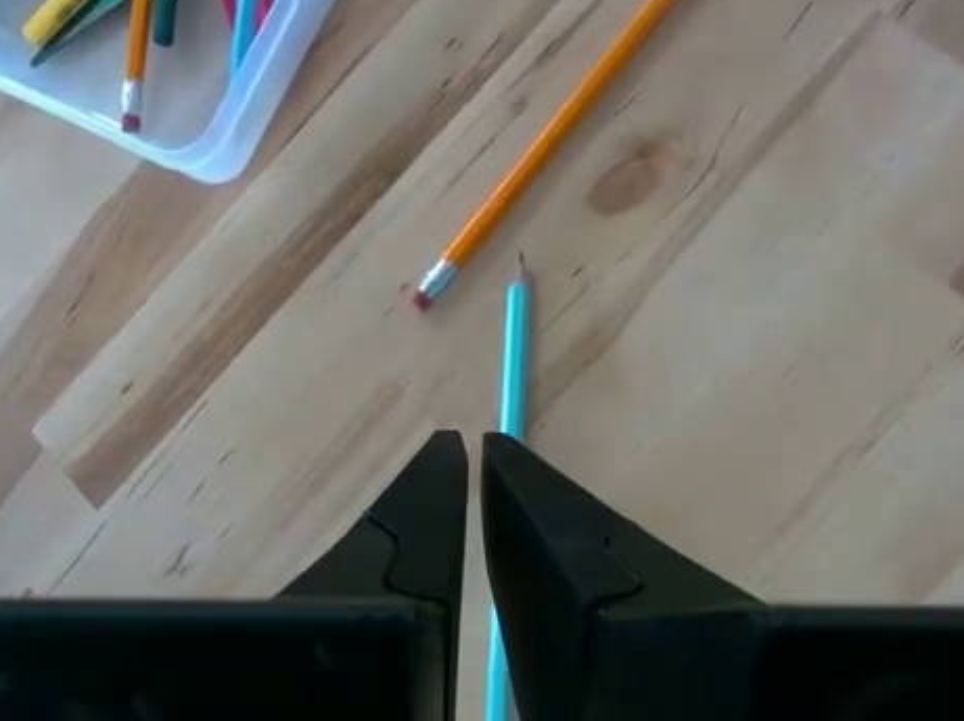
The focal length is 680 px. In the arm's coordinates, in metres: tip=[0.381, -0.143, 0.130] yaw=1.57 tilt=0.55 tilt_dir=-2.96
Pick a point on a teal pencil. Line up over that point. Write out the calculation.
Teal pencil: pixel (513, 366)
Where the gripper would land: (492, 474)
Gap right in the picture ~ 0.008 m
Gap up in the picture ~ 0.037 m
Picture right, in the arm's axes = (cos(yaw), sin(yaw)) = (cos(1.57), sin(1.57)) = (0.001, 1.000)
Picture up, in the arm's axes = (-sin(yaw), cos(yaw)) = (-1.000, 0.001)
Move = gap right * picture right + gap up * picture up = 0.008 * (0.001, 1.000) + 0.037 * (-1.000, 0.001) = (-0.037, 0.008) m
Target = tip + move = (0.381, -0.143) + (-0.037, 0.008) = (0.344, -0.135) m
Length of the move = sqrt((-0.037)**2 + 0.008**2) = 0.038 m
Lined up already (within 0.02 m)? 0.038 >= 0.02, so no
